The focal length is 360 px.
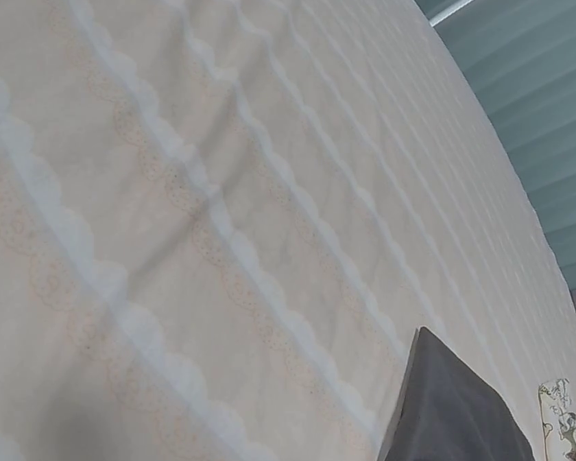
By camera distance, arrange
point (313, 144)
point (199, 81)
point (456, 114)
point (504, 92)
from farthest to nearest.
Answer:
1. point (504, 92)
2. point (456, 114)
3. point (313, 144)
4. point (199, 81)

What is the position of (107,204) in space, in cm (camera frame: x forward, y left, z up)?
(16.4, 8.5, 1.6)

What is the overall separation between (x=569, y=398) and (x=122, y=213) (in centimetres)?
96.1

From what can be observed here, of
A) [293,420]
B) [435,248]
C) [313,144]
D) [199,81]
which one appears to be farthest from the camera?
[435,248]

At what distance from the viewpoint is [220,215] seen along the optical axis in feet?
0.68

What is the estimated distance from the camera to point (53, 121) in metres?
0.16

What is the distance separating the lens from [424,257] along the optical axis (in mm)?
357

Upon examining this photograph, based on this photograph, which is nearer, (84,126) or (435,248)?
(84,126)

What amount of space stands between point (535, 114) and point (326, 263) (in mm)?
1565

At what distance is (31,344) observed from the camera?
0.12m

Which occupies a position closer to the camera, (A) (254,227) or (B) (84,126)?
(B) (84,126)

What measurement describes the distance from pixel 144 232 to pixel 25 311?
66 millimetres

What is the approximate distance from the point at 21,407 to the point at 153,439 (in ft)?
0.18

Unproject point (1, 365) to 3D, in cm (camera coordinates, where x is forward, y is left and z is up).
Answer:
(10.5, 10.7, -4.2)

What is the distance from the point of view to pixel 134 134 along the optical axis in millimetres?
192

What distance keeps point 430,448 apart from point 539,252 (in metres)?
1.00

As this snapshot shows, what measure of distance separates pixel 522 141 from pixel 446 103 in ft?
3.06

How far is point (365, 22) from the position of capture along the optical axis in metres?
0.58

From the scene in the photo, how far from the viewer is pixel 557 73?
1.22 meters

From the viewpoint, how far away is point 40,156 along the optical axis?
0.15m

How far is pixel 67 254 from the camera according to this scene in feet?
0.46

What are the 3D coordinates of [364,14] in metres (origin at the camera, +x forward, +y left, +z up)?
(0.597, -0.122, 0.383)

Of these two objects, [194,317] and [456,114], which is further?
[456,114]
